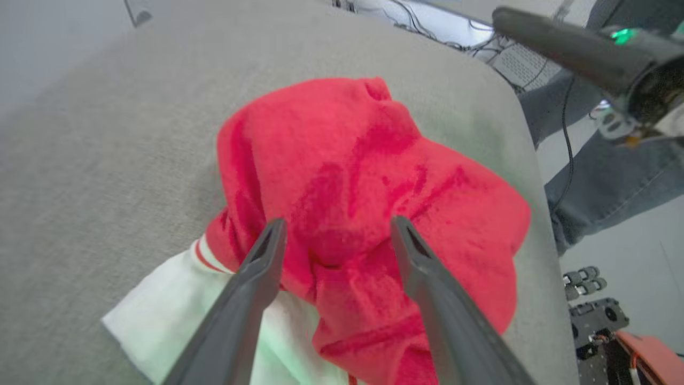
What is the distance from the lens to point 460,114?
262 mm

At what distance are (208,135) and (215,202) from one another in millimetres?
58

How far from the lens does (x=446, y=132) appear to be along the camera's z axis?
0.243 meters

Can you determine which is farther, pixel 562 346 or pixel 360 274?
pixel 562 346

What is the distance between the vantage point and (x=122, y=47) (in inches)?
9.47

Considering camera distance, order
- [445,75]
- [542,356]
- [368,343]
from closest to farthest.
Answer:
[368,343]
[542,356]
[445,75]

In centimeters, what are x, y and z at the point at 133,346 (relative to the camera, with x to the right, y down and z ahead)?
(-9.5, 7.4, 11.6)

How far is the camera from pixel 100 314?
0.402 ft

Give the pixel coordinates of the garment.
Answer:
(369, 177)

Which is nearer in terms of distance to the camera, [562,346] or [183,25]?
[562,346]

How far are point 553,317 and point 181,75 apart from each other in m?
0.347

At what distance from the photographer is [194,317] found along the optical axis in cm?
12.3

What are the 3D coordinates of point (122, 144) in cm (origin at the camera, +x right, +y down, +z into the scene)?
(-15.2, -2.8, 17.8)

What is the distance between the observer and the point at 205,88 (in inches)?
8.58

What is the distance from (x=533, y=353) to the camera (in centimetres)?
16.2

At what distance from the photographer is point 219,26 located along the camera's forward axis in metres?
0.276

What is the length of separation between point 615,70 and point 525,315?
6.45 inches

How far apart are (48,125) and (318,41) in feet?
0.791
